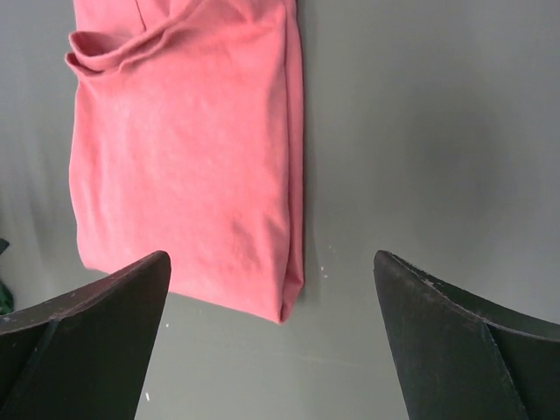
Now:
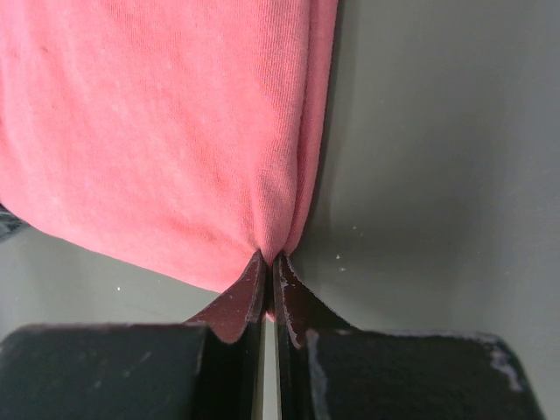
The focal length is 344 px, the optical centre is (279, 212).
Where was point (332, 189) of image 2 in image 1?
[310, 226]
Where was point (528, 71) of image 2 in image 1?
[397, 152]
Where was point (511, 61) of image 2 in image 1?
[389, 148]
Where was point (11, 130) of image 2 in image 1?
[103, 208]
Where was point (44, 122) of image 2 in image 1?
[128, 201]
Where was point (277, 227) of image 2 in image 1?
[278, 250]
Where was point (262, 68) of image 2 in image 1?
[265, 159]
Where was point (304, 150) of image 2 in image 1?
[292, 202]
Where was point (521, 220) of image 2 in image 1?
[412, 229]
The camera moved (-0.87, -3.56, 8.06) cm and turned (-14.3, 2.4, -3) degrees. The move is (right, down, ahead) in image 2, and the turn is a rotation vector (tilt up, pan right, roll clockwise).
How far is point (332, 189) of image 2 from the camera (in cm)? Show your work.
Same point in image 1: (310, 226)
Lens distortion: small
With the camera's turn undone = (310, 226) rotated by (14.3, -2.4, 3) degrees = (297, 140)
Parallax in y = 140 − 189 = -49 px
Pixels from centre = 140 − 212 = -72 px
Depth = (focal length × move down − pixels from centre × move ahead) ÷ parallax = (344 × (-3.56) − (-72) × 8.06) ÷ (-49) = (-1224.64 − (-580.32)) ÷ (-49) = -644.32 ÷ (-49) = 13.1 cm
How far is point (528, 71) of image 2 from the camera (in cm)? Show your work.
Same point in image 1: (397, 152)
Lens distortion: small
With the camera's turn undone = (397, 152) rotated by (14.3, -2.4, 3) degrees = (395, 66)
Parallax in x = 395 − 528 = -133 px
Pixels from centre = 395 − 279 = 116 px
Depth = (focal length × move right − pixels from centre × move ahead) ÷ parallax = (344 × (-0.87) − 116 × 8.06) ÷ (-133) = (-299.28 − 934.96) ÷ (-133) = -1234.24 ÷ (-133) = 9.3 cm
